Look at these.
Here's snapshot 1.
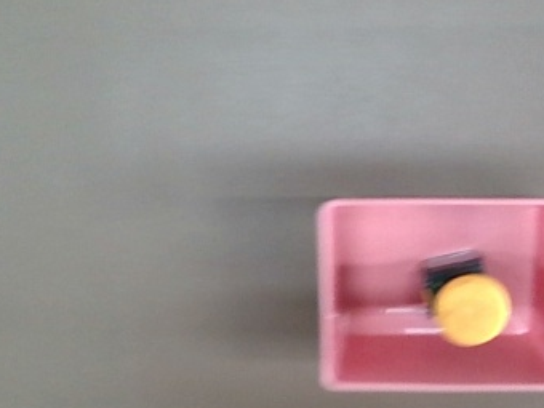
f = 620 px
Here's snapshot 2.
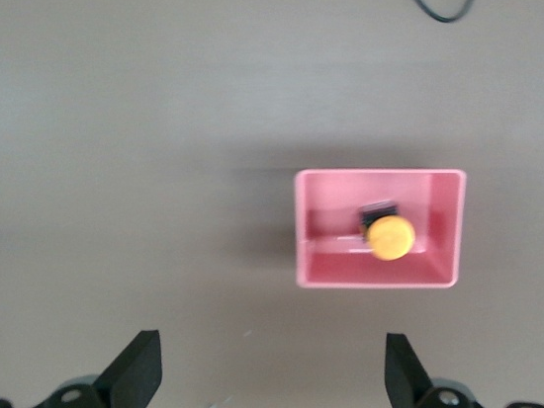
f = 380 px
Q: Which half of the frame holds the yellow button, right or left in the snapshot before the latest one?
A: Right
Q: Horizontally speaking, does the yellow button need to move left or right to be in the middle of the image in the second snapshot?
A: Left
